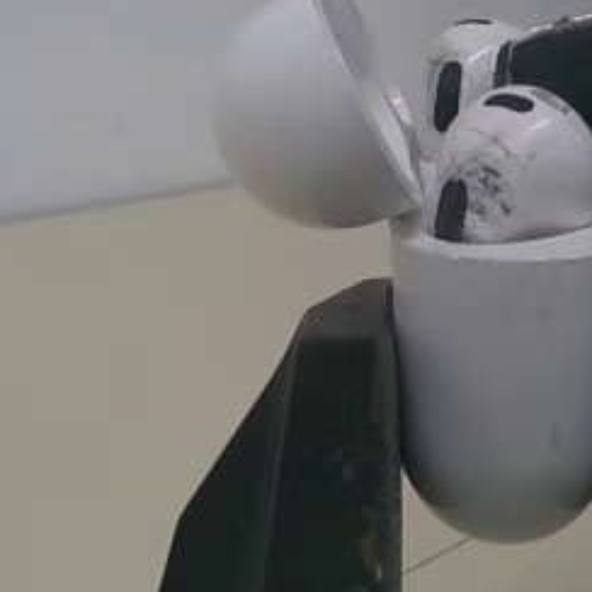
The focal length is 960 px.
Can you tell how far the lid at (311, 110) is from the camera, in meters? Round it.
Looks like 0.08 m.
